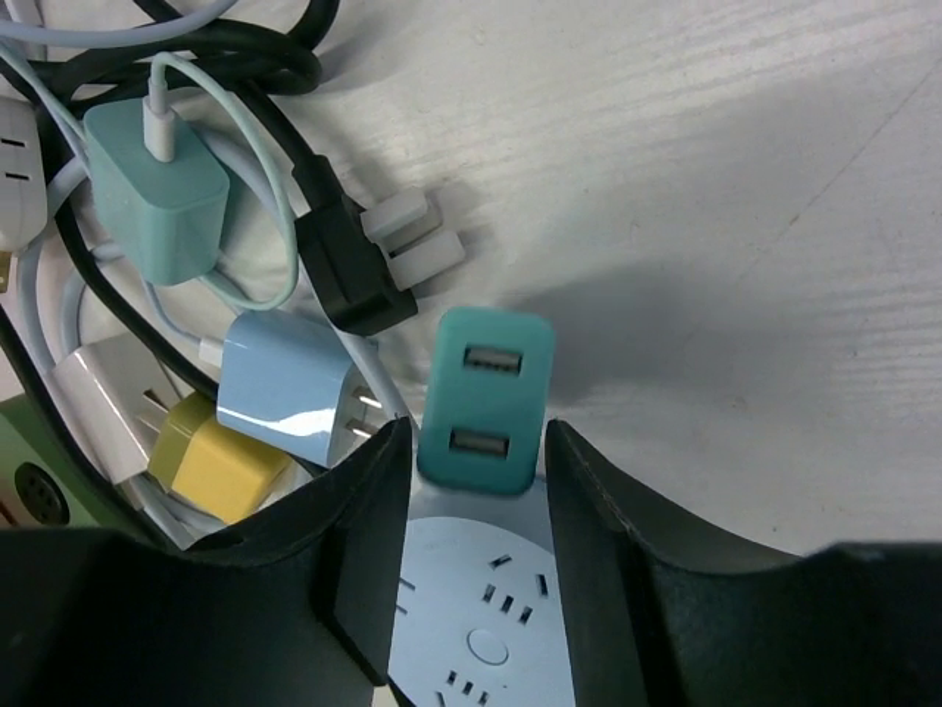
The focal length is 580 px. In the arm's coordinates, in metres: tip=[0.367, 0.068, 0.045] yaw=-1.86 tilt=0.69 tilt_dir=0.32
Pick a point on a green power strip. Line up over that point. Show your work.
Green power strip: at (44, 492)
Spot straight below the gripper: (538, 377)
Offset right in the image: about -0.239 m
Offset up in the image: about -0.085 m
Image right, in the arm's axes = (cos(yaw), sin(yaw)) = (cos(-1.86), sin(-1.86)) = (-0.285, -0.958)
Image up, in the arm's axes = (-sin(yaw), cos(yaw)) = (0.958, -0.285)
Move = offset right * image right + offset up * image up = -0.239 * (-0.285, -0.958) + (-0.085) * (0.958, -0.285) = (-0.013, 0.253) m
Goal = tip + move = (0.367, 0.068) + (-0.013, 0.253) = (0.354, 0.321) m
Distance to move = sqrt((-0.013)^2 + 0.253^2) = 0.253 m
Lined up to begin with (within 0.02 m)? 0.253 >= 0.02, so no
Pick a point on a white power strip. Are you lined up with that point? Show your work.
White power strip: at (479, 634)
Spot straight below the gripper: (538, 377)
Offset right in the image: about -0.012 m
Offset up in the image: about -0.091 m
Image right, in the arm's axes = (cos(yaw), sin(yaw)) = (cos(-1.86), sin(-1.86)) = (-0.285, -0.958)
Image up, in the arm's axes = (-sin(yaw), cos(yaw)) = (0.958, -0.285)
Move = offset right * image right + offset up * image up = -0.012 * (-0.285, -0.958) + (-0.091) * (0.958, -0.285) = (-0.084, 0.037) m
Goal = tip + move = (0.367, 0.068) + (-0.084, 0.037) = (0.283, 0.105) m
Distance to move = sqrt((-0.084)^2 + 0.037^2) = 0.092 m
Lined up (within 0.02 m)? 0.092 >= 0.02, so no
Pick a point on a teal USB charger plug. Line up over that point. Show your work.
Teal USB charger plug: at (162, 209)
Spot straight below the gripper: (538, 377)
Offset right in the image: about -0.106 m
Offset up in the image: about 0.053 m
Image right, in the arm's axes = (cos(yaw), sin(yaw)) = (cos(-1.86), sin(-1.86)) = (-0.285, -0.958)
Image up, in the arm's axes = (-sin(yaw), cos(yaw)) = (0.958, -0.285)
Move = offset right * image right + offset up * image up = -0.106 * (-0.285, -0.958) + 0.053 * (0.958, -0.285) = (0.081, 0.086) m
Goal = tip + move = (0.367, 0.068) + (0.081, 0.086) = (0.448, 0.154) m
Distance to move = sqrt(0.081^2 + 0.086^2) = 0.118 m
Lined up to begin with (within 0.02 m)? 0.118 >= 0.02, so no
